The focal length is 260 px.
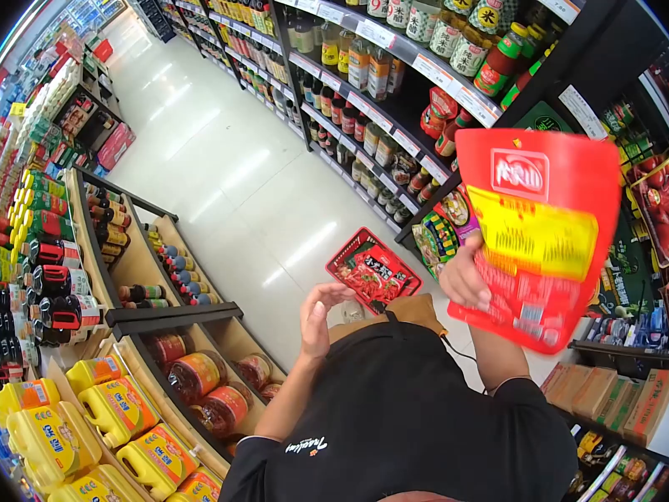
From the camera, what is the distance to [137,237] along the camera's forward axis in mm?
885

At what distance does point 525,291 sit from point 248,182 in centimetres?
159.0

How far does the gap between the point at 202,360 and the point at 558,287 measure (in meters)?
0.907

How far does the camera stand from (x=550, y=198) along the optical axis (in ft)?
0.451

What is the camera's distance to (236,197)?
150.0 cm

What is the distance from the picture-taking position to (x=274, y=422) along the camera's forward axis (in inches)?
14.57

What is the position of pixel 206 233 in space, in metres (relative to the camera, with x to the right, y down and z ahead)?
(-0.799, -0.110, 1.472)

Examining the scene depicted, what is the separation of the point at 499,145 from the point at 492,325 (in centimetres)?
21.6

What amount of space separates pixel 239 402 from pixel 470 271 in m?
0.787

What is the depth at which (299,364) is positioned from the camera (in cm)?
40.2

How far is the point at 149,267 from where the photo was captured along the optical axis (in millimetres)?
863

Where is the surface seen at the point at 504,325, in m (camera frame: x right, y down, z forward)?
(0.203, 0.089, 0.250)

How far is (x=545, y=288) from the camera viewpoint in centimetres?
17.4

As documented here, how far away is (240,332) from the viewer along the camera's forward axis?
4.056 feet

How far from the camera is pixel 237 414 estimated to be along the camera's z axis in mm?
645

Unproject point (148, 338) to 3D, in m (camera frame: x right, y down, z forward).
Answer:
(-0.573, 0.267, 0.610)

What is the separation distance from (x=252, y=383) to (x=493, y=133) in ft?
3.535

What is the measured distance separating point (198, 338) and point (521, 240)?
1017 mm
